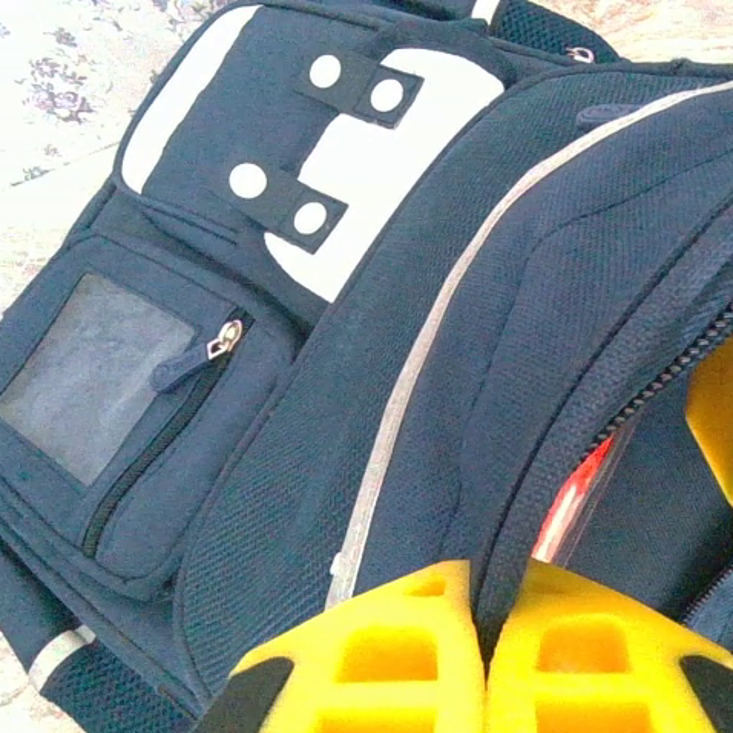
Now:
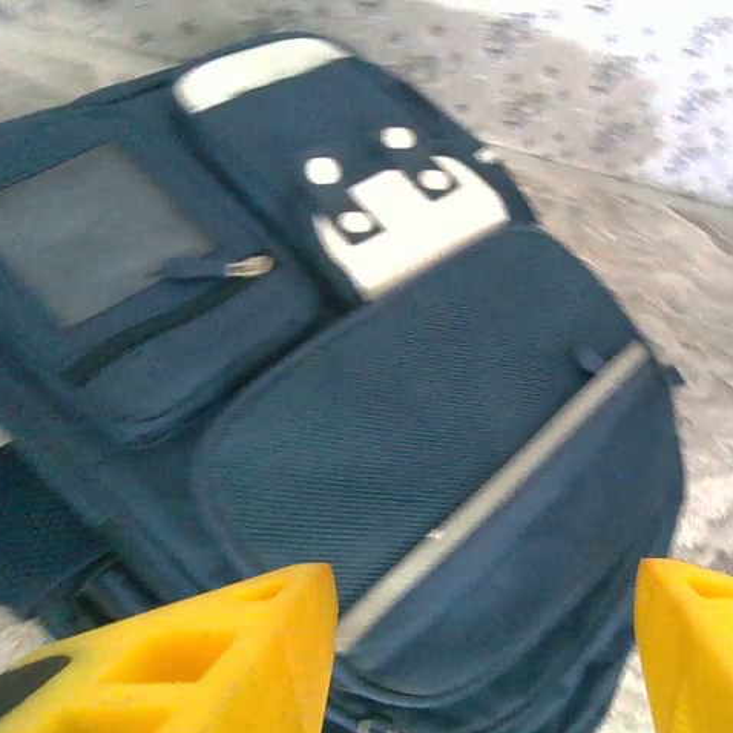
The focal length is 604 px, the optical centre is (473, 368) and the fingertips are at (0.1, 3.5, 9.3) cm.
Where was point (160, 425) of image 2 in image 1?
[170, 569]
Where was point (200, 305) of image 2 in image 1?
[190, 408]
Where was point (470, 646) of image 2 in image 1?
out of view
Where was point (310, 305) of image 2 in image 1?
[287, 355]
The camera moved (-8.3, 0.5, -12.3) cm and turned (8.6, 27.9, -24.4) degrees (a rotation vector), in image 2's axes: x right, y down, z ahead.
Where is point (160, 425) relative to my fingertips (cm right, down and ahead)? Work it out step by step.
Same point in image 1: (170, 569)
Lens distortion: small
Without the rotation = (170, 569) rotated by (-8.6, -27.9, 24.4) degrees = (-564, 496)
Shift in x = -564 - 160 = -724 px
Pixels from centre = -564 - 473 = -1037 px
Depth = (focal length * move right - pixels from centre * move ahead) / shift = (604 * (-8.3) - (-1037) * (-12.3)) / (-724) = (-5013.2 - 12755.1) / (-724) = -17768.3 / (-724) = 24.5 cm
Right of the camera ≈ -12.8 cm
Down from the camera ≈ 2.3 cm
From the fingertips = (right, down, depth) - fingertips = (-12.8, 2.3, 24.5) - (0.1, 3.5, 9.3) = (-12.9, -1.2, 15.2) cm
Between the fingers? no
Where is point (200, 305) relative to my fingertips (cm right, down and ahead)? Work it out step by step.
Same point in image 1: (190, 408)
Lens distortion: small
Without the rotation = (190, 408) rotated by (-8.6, -27.9, 24.4) degrees = (-331, 274)
Shift in x = -331 - 200 = -531 px
Pixels from centre = -331 - 473 = -804 px
Depth = (focal length * move right - pixels from centre * move ahead) / shift = (604 * (-8.3) - (-804) * (-12.3)) / (-531) = (-5013.2 - 9889.2) / (-531) = -14902.4 / (-531) = 28.1 cm
Right of the camera = (x - centre x) * depth / focal length = (200 - 473) * 28.1 / 604 = -12.7 cm
Down from the camera = (y - centre y) * depth / focal length = (305 - 368) * 28.1 / 604 = -2.9 cm
From the fingertips = (right, down, depth) - fingertips = (-12.7, -2.9, 28.1) - (0.1, 3.5, 9.3) = (-12.8, -6.4, 18.8) cm
Between the fingers? no
